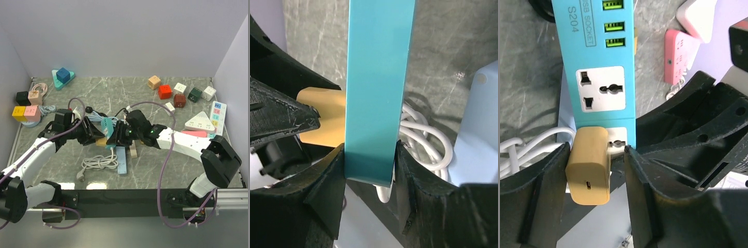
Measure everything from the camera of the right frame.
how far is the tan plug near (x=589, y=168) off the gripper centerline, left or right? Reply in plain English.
Around 0.004 m to the left.
